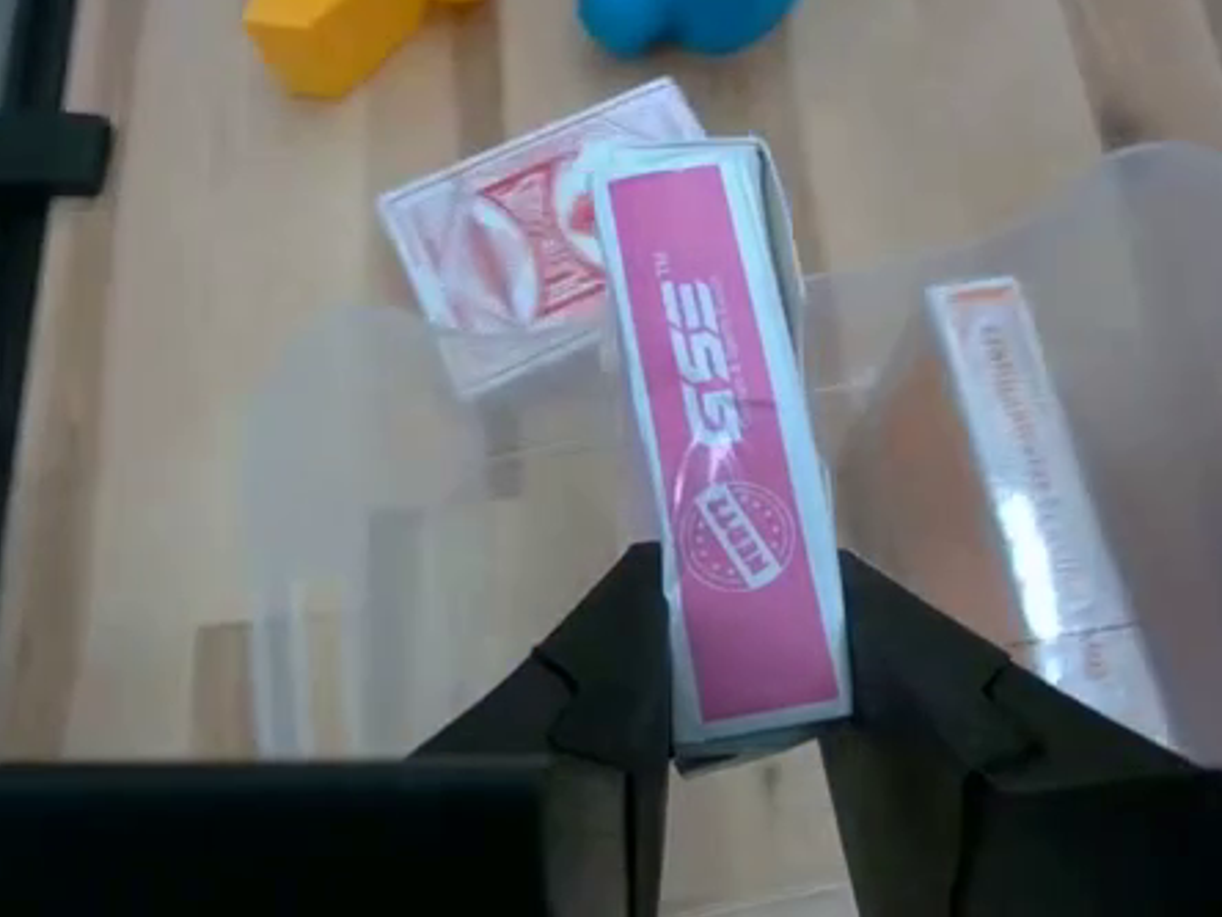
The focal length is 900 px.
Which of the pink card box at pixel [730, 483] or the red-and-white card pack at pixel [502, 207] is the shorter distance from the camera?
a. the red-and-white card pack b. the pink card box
b

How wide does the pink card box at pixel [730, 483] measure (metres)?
0.017 m

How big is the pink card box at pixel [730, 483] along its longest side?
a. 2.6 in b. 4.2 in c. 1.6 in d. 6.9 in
a

